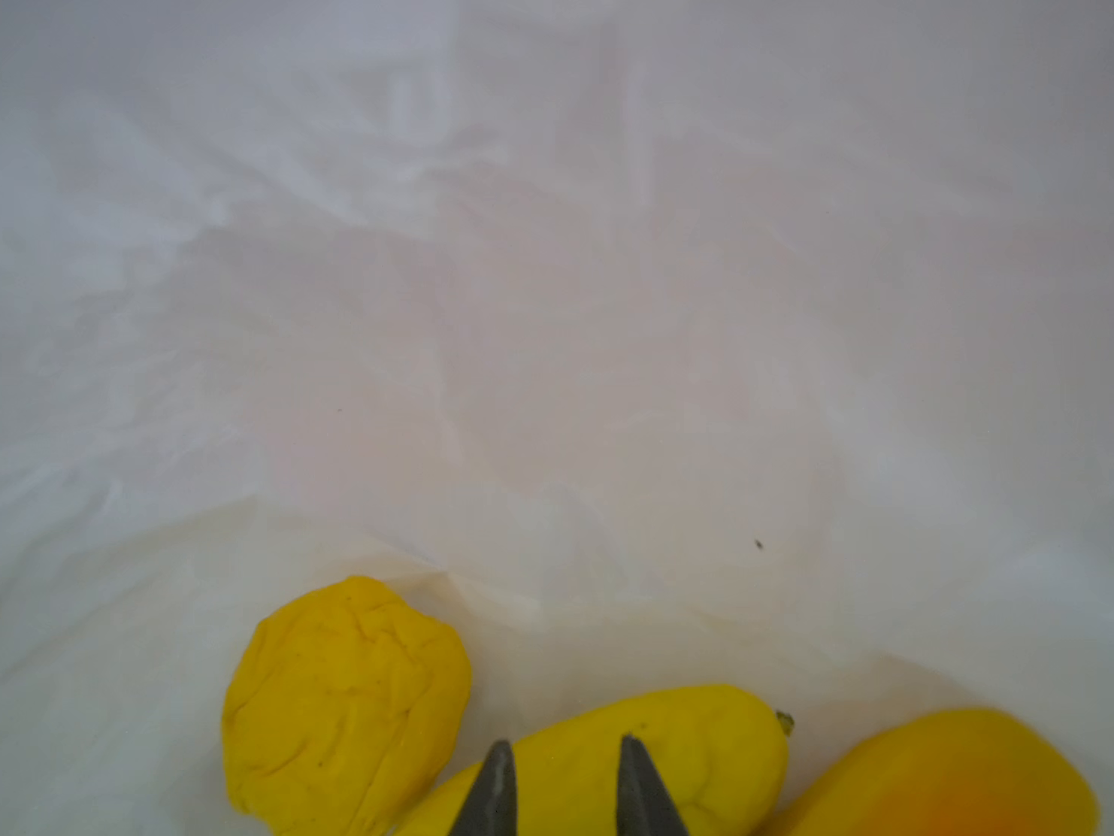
The orange-yellow fruit at [346, 697] lies at a distance from the yellow oblong fruit at [712, 734] of about 11.0 centimetres.
From the image, the width of the orange-yellow fruit at [346, 697] is estimated at 6.7 centimetres.
The camera sees the yellow oblong fruit at [712, 734] at a depth of 15.9 centimetres.
